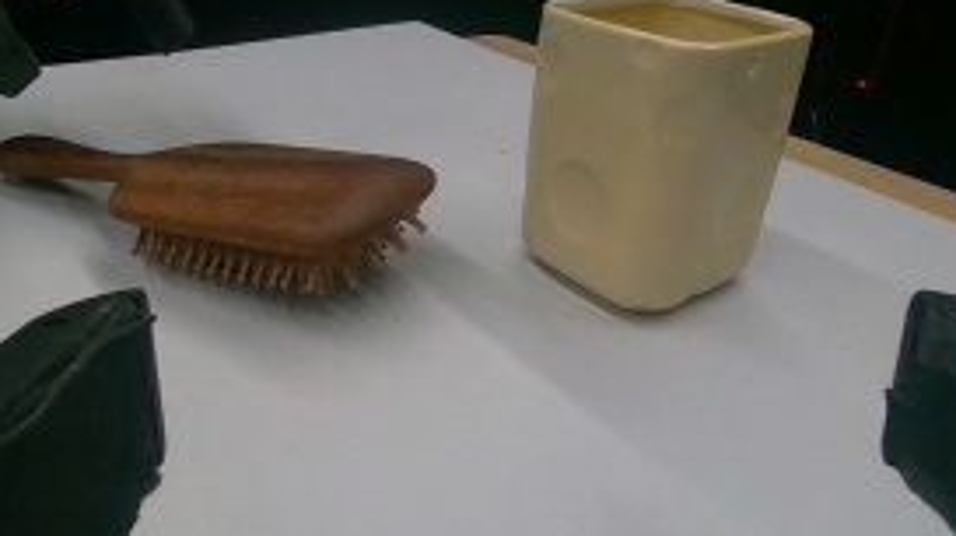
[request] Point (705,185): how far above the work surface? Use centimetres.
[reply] 5.9 centimeters
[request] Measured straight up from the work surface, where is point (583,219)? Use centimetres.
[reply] 3.6 centimeters
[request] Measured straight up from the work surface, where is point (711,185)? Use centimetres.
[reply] 5.9 centimeters
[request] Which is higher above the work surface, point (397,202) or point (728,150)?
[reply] point (728,150)
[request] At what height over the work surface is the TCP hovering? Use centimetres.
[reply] 10.6 centimeters
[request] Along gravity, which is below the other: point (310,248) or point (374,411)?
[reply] point (374,411)
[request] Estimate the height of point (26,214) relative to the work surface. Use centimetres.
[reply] 0.0 centimeters
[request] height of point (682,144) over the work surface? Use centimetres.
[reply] 7.6 centimeters
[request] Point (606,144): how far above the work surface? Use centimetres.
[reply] 6.9 centimeters
